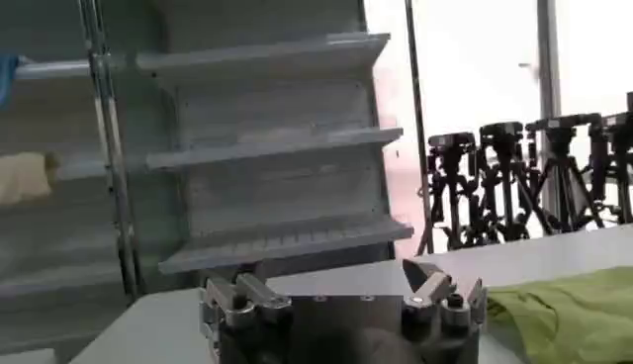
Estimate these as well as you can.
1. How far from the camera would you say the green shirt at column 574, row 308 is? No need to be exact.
15 inches
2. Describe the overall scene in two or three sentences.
A dark two-fingered gripper is at the bottom of the view, over a pale tabletop with a piece of green fabric on the right. Behind it is a grey shelving unit, with cloth hanging on the shelves at the left. Several black tripods stand on the right in front of bright windows.
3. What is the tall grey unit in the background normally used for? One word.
Storage
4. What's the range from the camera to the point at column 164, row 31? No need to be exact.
56 inches
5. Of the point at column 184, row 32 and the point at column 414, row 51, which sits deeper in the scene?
The point at column 184, row 32
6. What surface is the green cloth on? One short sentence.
It is lying on a pale, flat tabletop.
